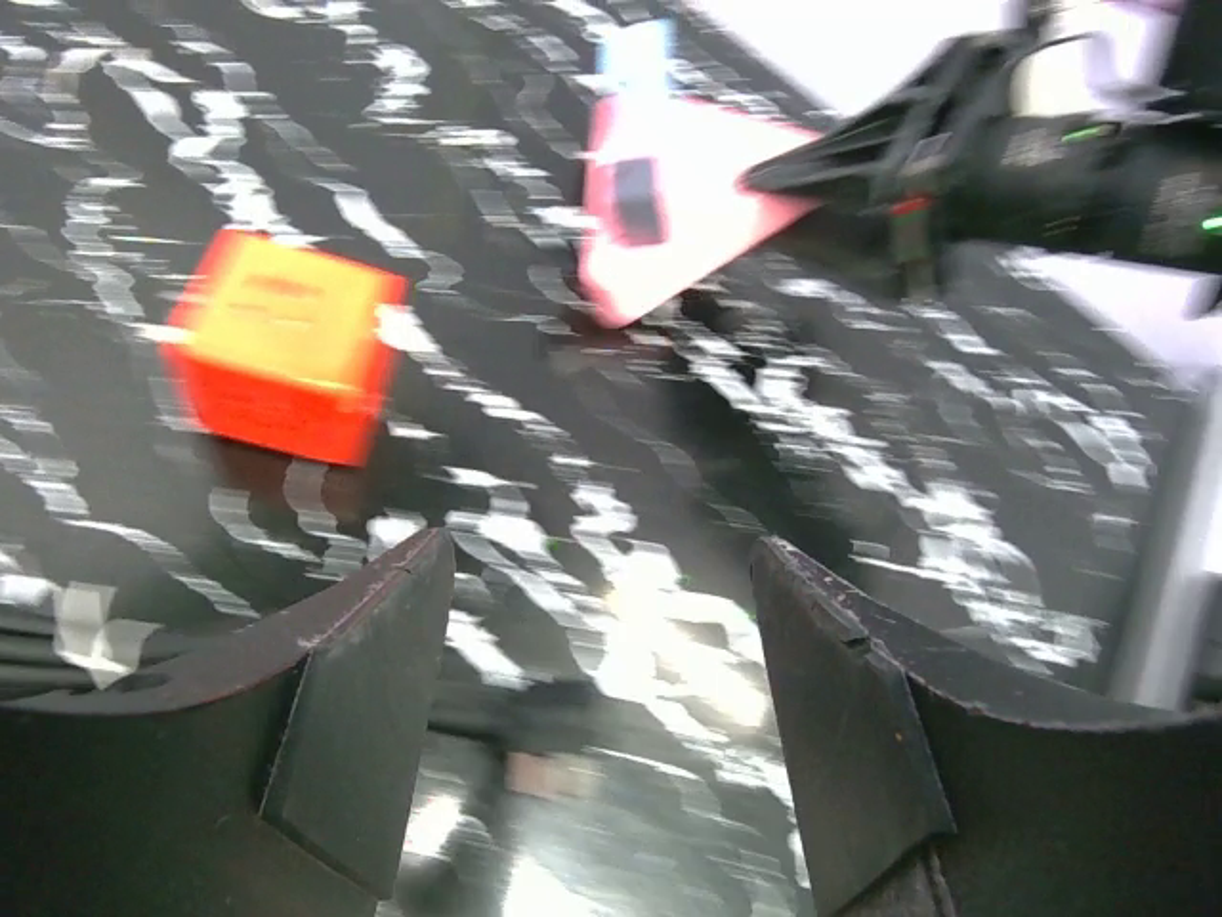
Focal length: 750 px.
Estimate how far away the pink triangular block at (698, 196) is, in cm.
38.7
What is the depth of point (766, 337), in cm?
41.5
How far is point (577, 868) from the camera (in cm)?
26.3
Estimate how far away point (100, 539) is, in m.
0.27
